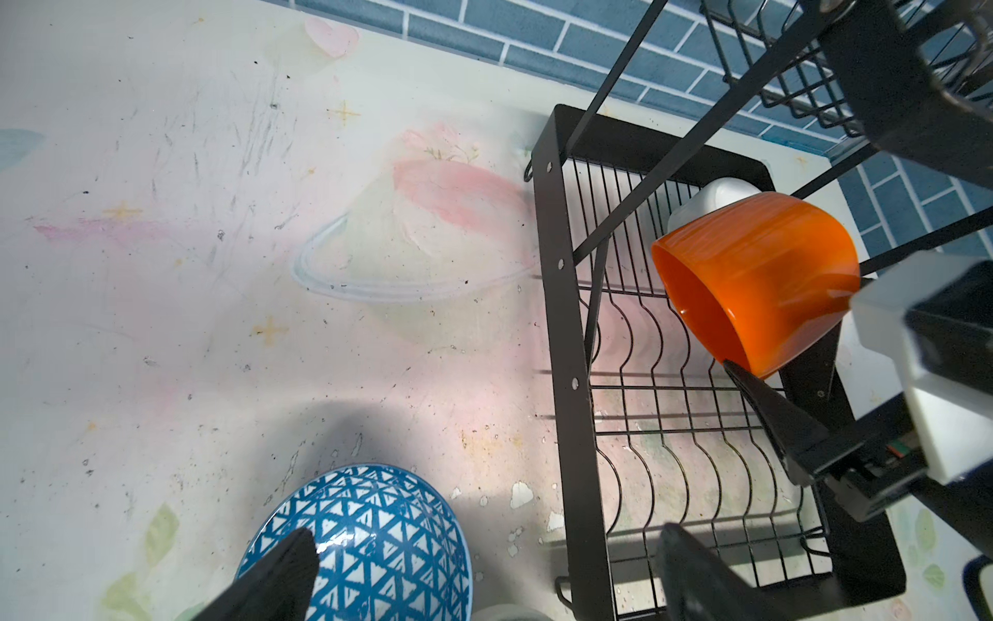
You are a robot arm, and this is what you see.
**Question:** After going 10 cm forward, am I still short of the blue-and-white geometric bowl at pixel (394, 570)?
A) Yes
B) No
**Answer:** B

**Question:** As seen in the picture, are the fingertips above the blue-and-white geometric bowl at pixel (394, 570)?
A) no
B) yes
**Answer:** B

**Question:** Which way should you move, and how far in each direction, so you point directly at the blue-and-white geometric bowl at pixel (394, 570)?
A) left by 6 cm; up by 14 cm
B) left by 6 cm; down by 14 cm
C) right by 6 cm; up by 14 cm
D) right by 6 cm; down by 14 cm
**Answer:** B

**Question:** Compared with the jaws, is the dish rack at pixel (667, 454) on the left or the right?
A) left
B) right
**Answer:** B

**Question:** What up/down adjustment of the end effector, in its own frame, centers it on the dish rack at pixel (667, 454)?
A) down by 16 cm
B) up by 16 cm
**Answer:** A

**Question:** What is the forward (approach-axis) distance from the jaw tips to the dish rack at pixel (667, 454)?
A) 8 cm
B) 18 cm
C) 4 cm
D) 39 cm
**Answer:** B

